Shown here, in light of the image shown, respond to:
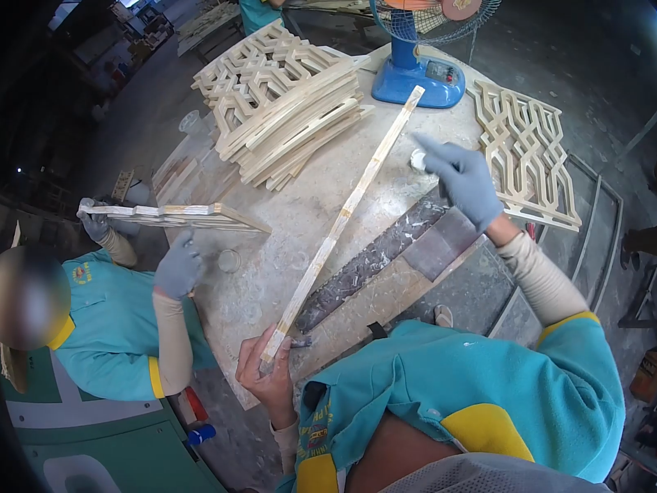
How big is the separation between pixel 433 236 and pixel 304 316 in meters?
0.367

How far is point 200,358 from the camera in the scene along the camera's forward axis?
162.4cm

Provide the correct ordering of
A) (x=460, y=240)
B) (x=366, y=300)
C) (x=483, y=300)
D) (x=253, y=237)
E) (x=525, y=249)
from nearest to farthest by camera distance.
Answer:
(x=525, y=249), (x=460, y=240), (x=366, y=300), (x=253, y=237), (x=483, y=300)

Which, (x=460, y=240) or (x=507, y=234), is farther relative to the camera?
(x=460, y=240)

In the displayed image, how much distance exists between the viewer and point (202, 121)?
764 millimetres

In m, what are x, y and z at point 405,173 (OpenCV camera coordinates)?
(0.194, -0.188, 0.609)

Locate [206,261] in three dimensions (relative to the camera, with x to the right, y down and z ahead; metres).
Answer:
(-0.383, 0.044, 0.724)

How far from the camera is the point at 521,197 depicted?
45.9cm

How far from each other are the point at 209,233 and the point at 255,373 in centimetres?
56.9

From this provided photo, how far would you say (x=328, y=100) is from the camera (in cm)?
50.7

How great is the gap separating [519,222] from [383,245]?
1.156m

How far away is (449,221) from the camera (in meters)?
0.538

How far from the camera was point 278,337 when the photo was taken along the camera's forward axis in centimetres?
30.5

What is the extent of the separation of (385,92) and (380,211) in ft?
1.246

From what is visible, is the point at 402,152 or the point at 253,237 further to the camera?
the point at 253,237

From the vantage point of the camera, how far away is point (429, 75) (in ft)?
1.930

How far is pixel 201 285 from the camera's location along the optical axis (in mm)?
726

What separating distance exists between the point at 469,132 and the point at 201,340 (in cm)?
104.7

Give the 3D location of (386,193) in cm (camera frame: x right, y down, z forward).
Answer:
(14.4, -13.4, 61.6)

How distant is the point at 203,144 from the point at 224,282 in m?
0.560

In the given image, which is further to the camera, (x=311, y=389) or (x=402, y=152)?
(x=402, y=152)

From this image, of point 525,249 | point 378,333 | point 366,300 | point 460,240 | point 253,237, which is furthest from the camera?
point 253,237

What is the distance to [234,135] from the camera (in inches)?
17.99
